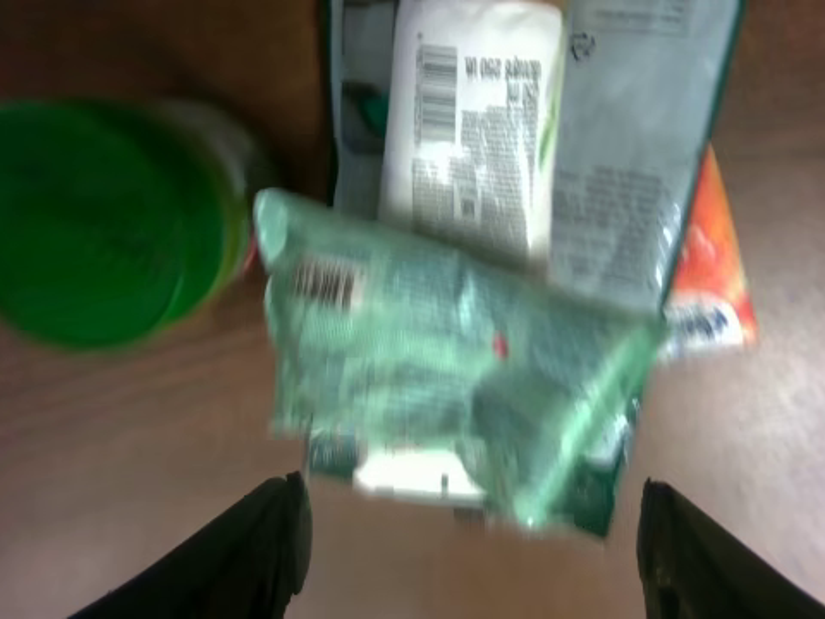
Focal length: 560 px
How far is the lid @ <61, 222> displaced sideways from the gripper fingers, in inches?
Roughly 4.0 inches to the left.

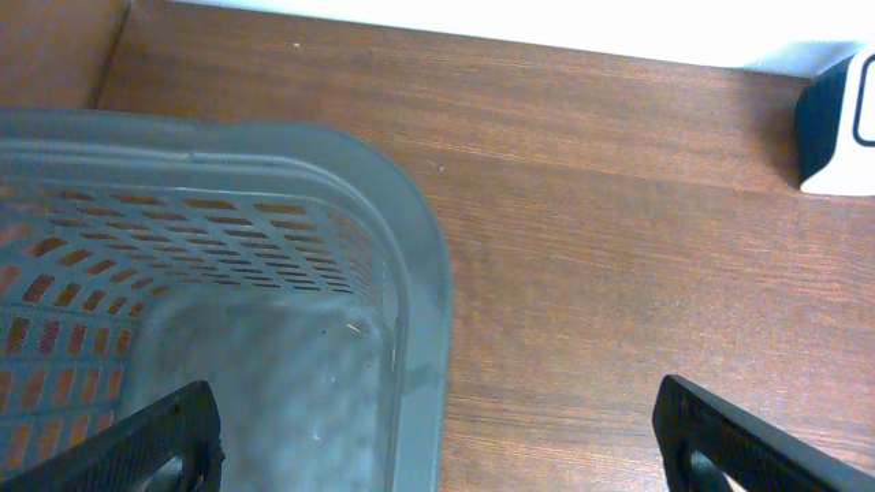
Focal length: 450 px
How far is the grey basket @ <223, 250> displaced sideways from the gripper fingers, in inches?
Roughly 5.9 inches to the left.

